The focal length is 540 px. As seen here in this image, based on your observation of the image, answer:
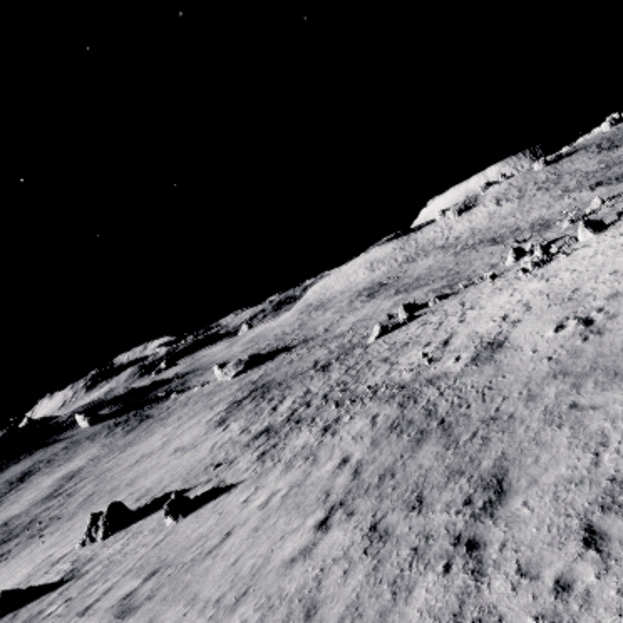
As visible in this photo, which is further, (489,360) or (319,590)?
(489,360)

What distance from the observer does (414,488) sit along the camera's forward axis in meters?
11.8

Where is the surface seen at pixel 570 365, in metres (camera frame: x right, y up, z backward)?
(6.64, -1.39, -13.35)

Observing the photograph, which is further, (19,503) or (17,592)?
(19,503)

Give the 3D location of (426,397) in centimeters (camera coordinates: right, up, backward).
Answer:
(388, -287, -1786)

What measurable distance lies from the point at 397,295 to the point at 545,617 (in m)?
63.7

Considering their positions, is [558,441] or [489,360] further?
[489,360]

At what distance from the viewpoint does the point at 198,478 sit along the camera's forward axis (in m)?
26.5

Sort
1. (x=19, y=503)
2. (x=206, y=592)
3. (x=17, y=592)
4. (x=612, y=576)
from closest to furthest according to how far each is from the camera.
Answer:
(x=612, y=576) < (x=206, y=592) < (x=17, y=592) < (x=19, y=503)

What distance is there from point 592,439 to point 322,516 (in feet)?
21.5

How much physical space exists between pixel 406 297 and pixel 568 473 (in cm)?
5492

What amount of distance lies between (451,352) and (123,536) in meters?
15.5

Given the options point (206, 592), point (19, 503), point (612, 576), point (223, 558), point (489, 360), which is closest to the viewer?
point (612, 576)

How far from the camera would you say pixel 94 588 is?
18.1 metres

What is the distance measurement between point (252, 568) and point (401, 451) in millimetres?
4640

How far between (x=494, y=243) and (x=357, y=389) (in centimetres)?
5167

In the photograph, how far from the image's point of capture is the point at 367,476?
14.1 meters

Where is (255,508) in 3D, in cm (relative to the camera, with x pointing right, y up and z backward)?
(-162, -589, -1664)

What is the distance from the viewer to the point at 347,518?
12300mm

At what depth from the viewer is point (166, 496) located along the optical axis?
1036 inches

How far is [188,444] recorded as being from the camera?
127 feet

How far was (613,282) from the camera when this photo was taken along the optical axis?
1770cm

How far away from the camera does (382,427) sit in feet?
56.9
